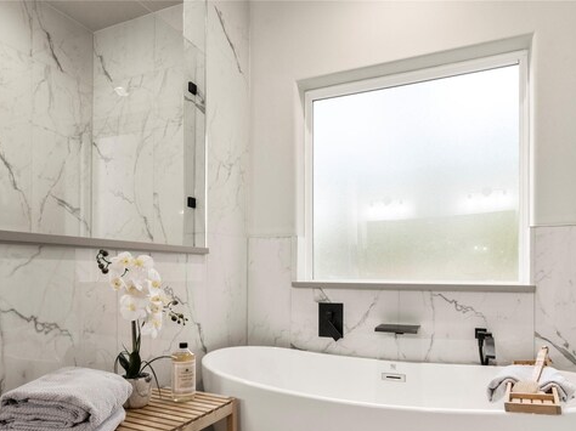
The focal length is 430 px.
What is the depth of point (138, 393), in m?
1.438
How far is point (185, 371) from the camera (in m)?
1.564
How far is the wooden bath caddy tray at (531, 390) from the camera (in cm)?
131.9
